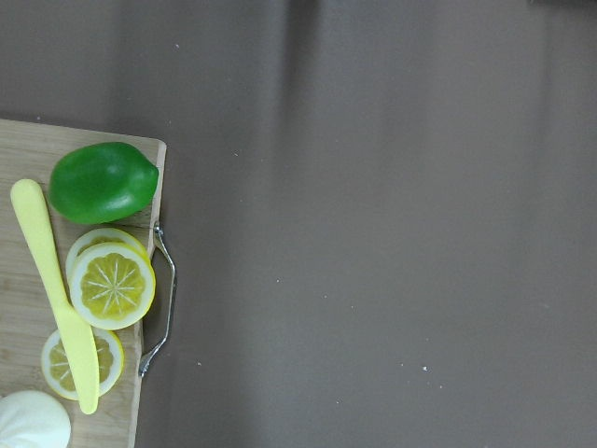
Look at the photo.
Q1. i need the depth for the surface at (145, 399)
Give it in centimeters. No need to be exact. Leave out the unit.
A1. 33

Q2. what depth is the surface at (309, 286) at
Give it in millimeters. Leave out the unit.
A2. 334

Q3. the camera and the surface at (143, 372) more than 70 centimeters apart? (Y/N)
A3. N.

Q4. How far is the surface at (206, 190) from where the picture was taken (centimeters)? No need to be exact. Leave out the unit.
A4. 33

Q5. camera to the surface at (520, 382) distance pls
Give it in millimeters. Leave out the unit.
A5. 344

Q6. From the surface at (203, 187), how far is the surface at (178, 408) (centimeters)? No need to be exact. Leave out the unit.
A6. 17

